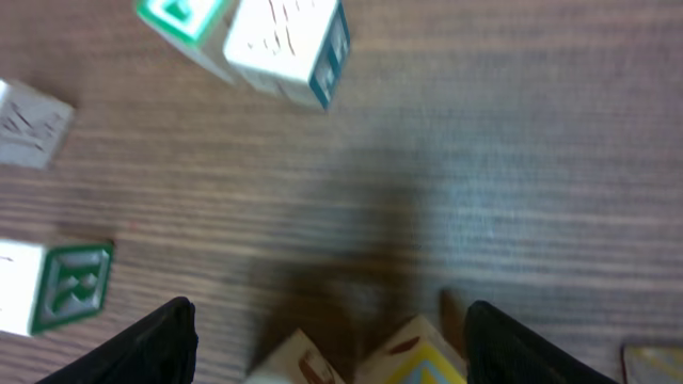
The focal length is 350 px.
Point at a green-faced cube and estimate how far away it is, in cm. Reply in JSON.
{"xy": [53, 276], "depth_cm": 11.9}
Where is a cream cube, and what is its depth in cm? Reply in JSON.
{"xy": [34, 113], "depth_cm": 13.9}
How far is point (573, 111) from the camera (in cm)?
12.1
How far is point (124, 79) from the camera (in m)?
0.152
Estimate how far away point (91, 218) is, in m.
0.147
